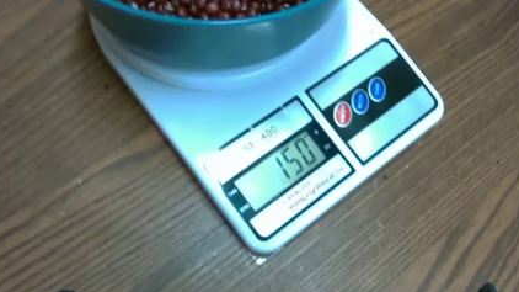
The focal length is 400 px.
Suppose another picture is butted against this photo's right edge. Is the round blue MODE button @ (376, 88) nearer that shared border than the opposite edge? yes
After a left-right flip of the image, is the round blue MODE button @ (376, 88) to the left or right of the display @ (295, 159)? left
